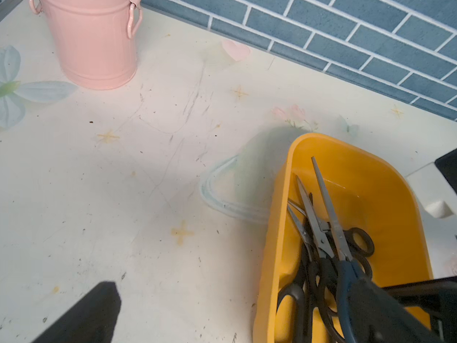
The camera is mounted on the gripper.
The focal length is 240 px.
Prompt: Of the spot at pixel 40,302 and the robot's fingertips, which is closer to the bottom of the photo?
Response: The spot at pixel 40,302

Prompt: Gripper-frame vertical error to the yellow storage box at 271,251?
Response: Down by 0.100 m

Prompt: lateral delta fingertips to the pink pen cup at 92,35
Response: Left by 0.152 m

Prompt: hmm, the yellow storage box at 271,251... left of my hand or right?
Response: Right

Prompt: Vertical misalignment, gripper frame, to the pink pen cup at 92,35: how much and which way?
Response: Up by 0.065 m

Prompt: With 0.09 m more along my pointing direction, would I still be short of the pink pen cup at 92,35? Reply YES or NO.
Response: YES

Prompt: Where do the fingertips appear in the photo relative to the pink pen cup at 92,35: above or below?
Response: Below

